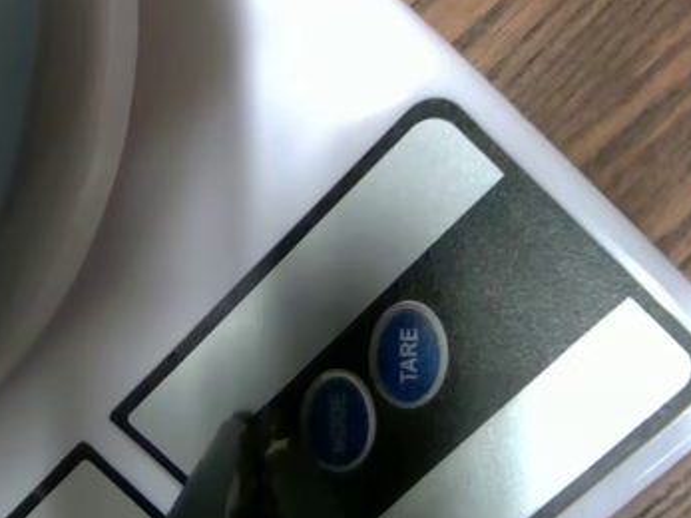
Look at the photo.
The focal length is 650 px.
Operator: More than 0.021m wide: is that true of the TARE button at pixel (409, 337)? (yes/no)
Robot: no
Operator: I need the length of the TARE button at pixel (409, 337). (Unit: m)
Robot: I'd say 0.016m.
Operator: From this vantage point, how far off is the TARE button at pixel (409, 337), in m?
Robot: Looks like 0.092m.
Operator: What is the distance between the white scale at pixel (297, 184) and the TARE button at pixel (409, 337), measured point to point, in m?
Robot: roughly 0.027m
